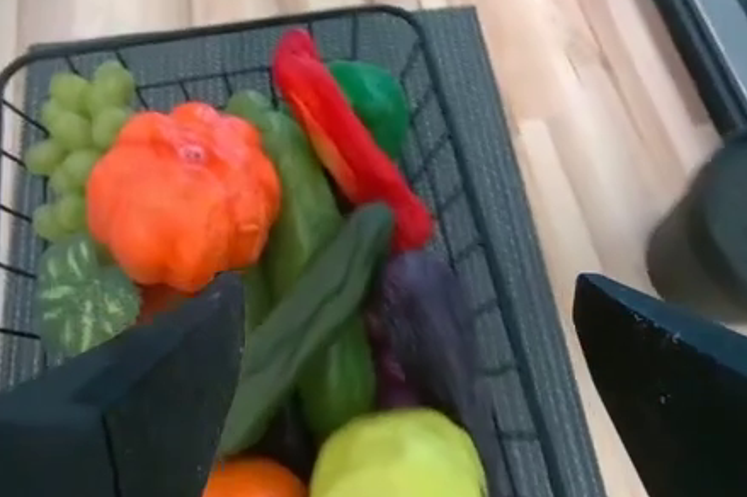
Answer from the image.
Query: What lateral correction lines the TCP up with the red pepper at [364, 172]? Answer in cm. Format: JSON Use signs: + is right.
Result: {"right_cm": -1.3}
Query: How much distance separates the camera from the red pepper at [364, 172]? Answer in cm. Format: JSON
Result: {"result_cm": 26.6}
